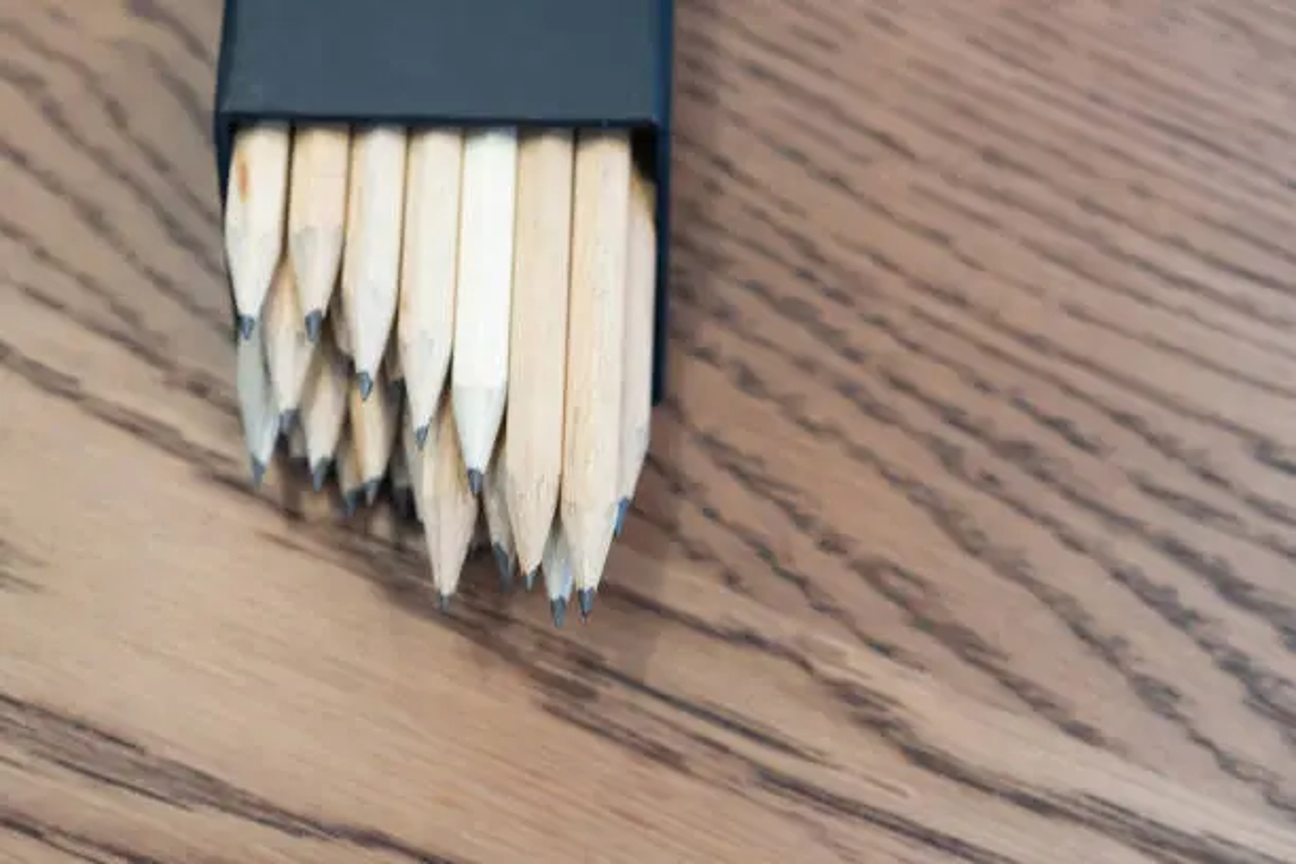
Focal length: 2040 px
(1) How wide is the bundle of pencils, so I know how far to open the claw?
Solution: I'd say 6.1 cm.
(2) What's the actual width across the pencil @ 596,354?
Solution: Maybe 0.6 cm.
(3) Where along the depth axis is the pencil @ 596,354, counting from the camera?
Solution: Close to 25.4 cm.
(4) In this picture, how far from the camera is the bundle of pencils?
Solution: Somewhere near 25.4 cm.
